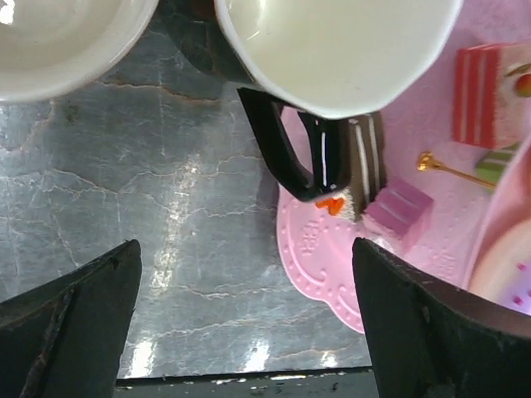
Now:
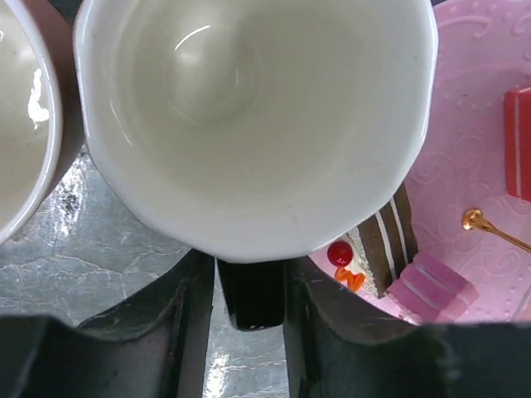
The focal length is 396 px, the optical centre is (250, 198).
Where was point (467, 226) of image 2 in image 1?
[421, 167]
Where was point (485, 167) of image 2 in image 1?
[437, 115]
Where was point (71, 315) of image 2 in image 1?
[62, 235]
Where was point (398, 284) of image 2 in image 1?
[374, 206]
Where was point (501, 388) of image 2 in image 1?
on the gripper
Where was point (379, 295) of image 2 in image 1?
[355, 219]
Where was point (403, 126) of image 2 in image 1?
[433, 16]
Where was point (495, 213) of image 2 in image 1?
[442, 157]
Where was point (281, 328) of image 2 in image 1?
[262, 256]
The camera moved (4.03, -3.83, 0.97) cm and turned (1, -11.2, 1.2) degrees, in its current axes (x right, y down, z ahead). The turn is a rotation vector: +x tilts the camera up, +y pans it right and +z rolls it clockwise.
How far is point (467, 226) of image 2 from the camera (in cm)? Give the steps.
Same point in image 1: (421, 167)
Lens distortion: small
Corrected for the turn = (421, 167) rotated by (-1, 11.2, -1.2) degrees = (522, 166)
Shift in y = 166 - 226 = -60 px
Pixels from centre = 166 - 198 = -32 px
Depth = (focal length * move down - pixels from centre * move ahead) / shift = (396 * (-3.83) - (-32) * 0.97) / (-60) = (-1516.68 - (-31.04)) / (-60) = -1485.64 / (-60) = 24.8 cm
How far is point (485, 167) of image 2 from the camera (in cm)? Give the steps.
Same point in image 1: (437, 115)
Lens distortion: small
Corrected for the turn = (437, 115) rotated by (-1, 11.2, -1.2) degrees = (540, 107)
Shift in y = 107 - 167 = -60 px
Pixels from centre = 107 - 198 = -91 px
Depth = (focal length * move down - pixels from centre * move ahead) / shift = (396 * (-3.83) - (-91) * 0.97) / (-60) = (-1516.68 - (-88.27)) / (-60) = -1428.41 / (-60) = 23.8 cm
